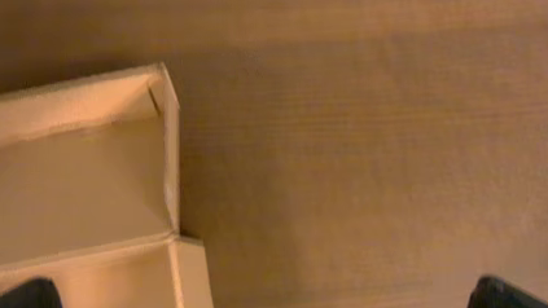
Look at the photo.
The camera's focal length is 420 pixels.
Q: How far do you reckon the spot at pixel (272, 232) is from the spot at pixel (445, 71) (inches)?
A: 8.6 inches
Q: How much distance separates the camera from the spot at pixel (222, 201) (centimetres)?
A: 37.7 centimetres
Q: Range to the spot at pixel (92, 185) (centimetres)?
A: 32.1 centimetres
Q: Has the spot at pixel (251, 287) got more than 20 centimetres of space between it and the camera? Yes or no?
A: yes
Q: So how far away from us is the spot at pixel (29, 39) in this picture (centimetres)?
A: 42.6 centimetres
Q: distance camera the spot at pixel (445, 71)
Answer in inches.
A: 15.6 inches
